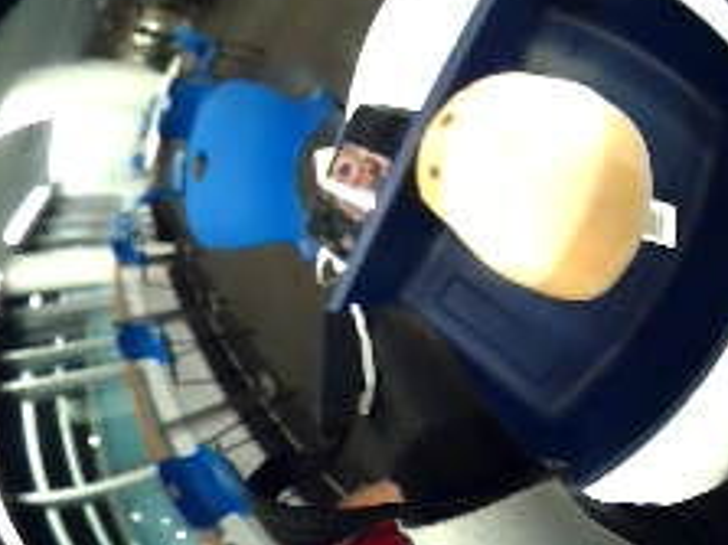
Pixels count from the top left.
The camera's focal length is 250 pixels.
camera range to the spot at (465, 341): 23.0 cm
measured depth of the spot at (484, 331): 22.1 cm
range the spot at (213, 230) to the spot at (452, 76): 64.2 cm
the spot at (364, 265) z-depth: 20.2 cm
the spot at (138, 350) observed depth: 130.2 cm
